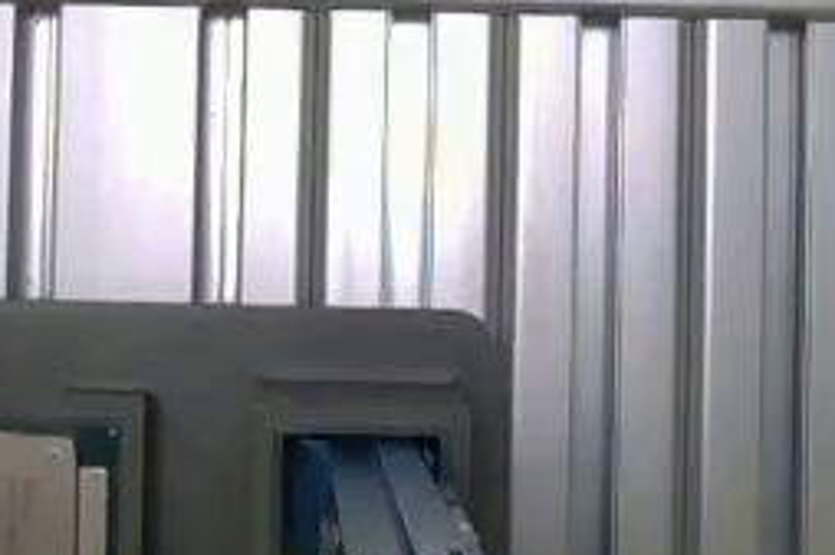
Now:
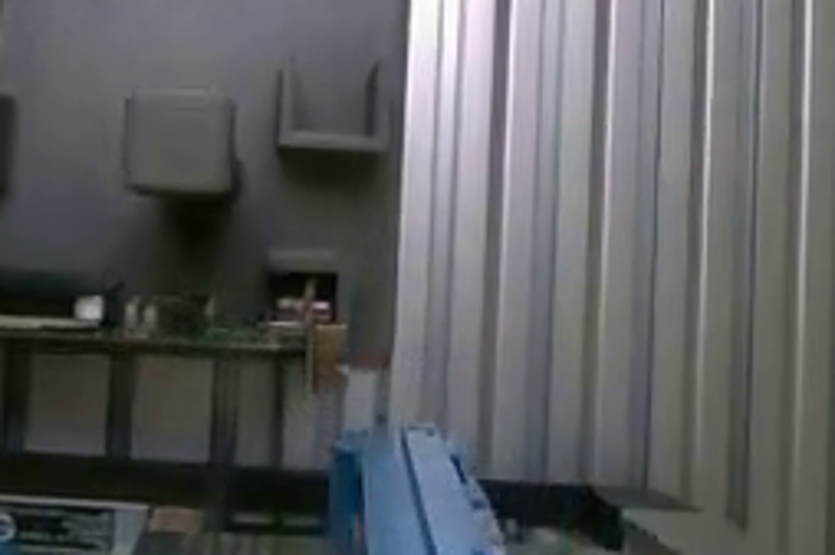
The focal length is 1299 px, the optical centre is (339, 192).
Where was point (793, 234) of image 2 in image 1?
out of view
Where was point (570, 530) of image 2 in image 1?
out of view
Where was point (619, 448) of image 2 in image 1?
out of view
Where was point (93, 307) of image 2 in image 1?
out of view
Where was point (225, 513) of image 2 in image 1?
out of view
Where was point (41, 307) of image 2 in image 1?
out of view
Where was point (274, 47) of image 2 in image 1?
out of view
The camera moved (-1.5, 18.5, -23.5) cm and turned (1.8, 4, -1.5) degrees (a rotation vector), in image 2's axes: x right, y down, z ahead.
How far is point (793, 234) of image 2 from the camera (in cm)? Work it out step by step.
Match in image 1: out of view, so can't triangulate
Estimated depth ~ 50.7 cm
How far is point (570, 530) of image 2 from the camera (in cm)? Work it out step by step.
Match in image 1: out of view, so can't triangulate
Estimated depth ~ 46.8 cm
